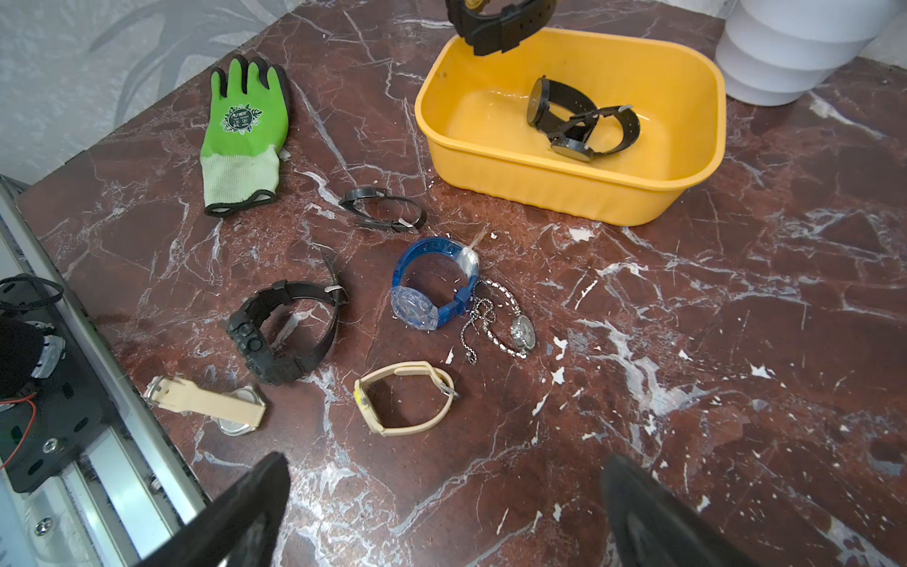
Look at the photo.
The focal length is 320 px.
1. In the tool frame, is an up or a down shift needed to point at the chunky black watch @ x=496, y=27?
up
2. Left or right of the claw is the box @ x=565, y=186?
right
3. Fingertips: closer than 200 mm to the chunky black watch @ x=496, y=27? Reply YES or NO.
NO
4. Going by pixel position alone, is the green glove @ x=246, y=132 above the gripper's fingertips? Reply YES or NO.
YES
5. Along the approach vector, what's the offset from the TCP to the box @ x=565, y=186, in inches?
8.1 in
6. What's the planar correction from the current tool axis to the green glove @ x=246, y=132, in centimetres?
left: 23.3 cm; up: 7.1 cm
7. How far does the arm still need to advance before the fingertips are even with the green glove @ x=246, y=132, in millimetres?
343 mm
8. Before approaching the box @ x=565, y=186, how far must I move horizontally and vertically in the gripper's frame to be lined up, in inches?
right: 3.8 in; up: 1.5 in
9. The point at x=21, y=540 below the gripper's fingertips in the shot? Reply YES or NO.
YES
